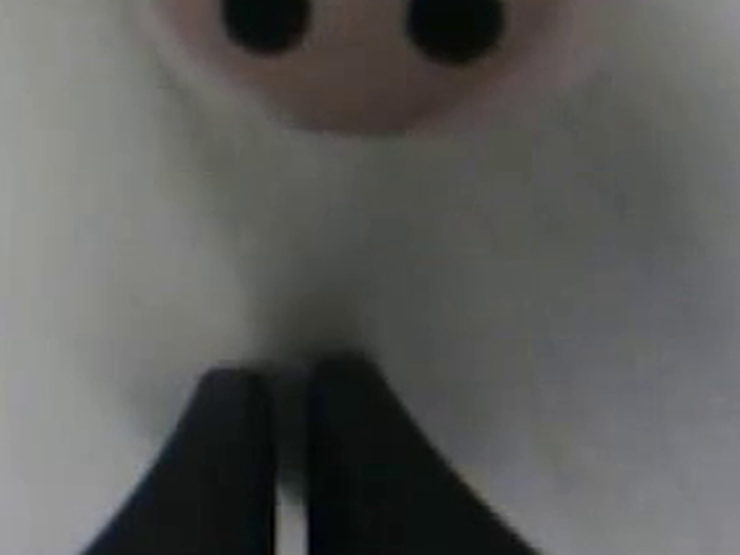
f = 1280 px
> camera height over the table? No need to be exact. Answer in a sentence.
The camera is at 11cm.
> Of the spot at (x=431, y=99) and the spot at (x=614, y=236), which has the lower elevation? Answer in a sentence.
It's the spot at (x=614, y=236).
